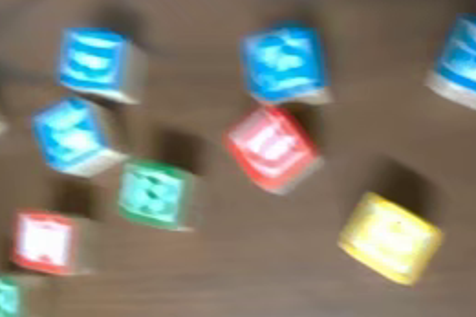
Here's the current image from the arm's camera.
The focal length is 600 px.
line length the green-lettered cube at [156, 191] to the block at [389, 239]: 5 inches.
depth to the block at [389, 239]: 11 inches.
